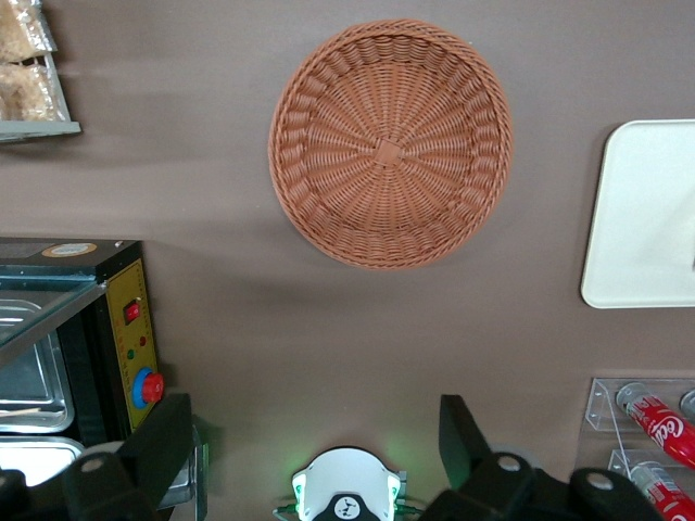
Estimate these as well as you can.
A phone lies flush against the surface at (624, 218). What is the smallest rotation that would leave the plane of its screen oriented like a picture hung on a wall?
About 90 deg
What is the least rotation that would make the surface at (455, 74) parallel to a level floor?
About 60 deg
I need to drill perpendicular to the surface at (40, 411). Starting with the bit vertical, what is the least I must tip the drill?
About 21 deg
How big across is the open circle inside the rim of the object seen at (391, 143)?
About 11 inches
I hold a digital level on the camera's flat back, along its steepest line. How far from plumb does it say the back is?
About 72 deg
